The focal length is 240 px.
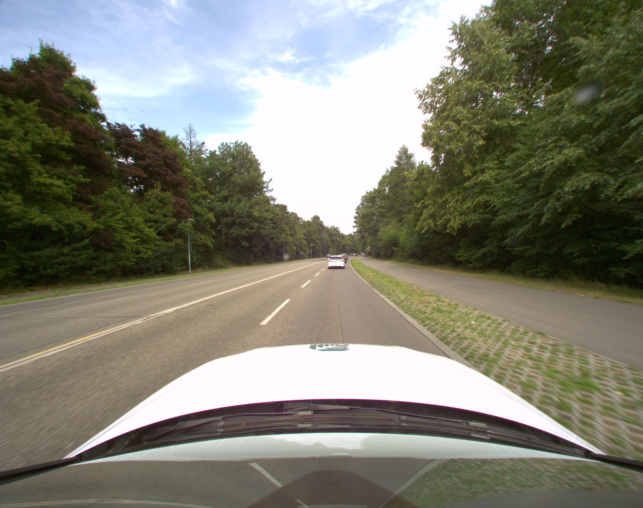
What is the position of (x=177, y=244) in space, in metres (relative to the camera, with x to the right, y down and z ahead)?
(-14.06, -0.73, 22.78)

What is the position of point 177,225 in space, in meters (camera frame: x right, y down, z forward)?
(-14.12, -2.54, 22.94)

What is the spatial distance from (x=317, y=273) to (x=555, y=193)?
14.0 meters

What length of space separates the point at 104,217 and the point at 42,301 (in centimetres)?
840

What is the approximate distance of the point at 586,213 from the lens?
324 inches

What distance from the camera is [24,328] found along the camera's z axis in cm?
520

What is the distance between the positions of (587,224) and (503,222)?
365 cm

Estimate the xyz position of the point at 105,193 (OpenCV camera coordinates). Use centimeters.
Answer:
(-1558, -411, 1696)

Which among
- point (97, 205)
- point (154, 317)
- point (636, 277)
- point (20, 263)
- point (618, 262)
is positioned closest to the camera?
point (154, 317)

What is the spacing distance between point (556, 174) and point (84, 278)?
24.8 metres

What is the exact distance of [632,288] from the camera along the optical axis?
750cm

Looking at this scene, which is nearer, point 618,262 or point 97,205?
point 618,262

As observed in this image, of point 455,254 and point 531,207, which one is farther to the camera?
point 455,254

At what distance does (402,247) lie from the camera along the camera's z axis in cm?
3676

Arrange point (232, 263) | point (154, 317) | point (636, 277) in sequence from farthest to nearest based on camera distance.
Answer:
1. point (232, 263)
2. point (636, 277)
3. point (154, 317)

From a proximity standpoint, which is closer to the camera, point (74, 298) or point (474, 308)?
point (474, 308)

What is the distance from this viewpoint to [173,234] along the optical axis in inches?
898

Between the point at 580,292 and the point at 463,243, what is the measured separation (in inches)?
380

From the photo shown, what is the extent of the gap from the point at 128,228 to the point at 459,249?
26030 millimetres

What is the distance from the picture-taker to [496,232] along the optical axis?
1397cm

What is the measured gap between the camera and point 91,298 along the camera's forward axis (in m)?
9.02

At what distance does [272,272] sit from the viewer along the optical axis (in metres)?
21.0

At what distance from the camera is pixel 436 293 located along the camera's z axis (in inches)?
334
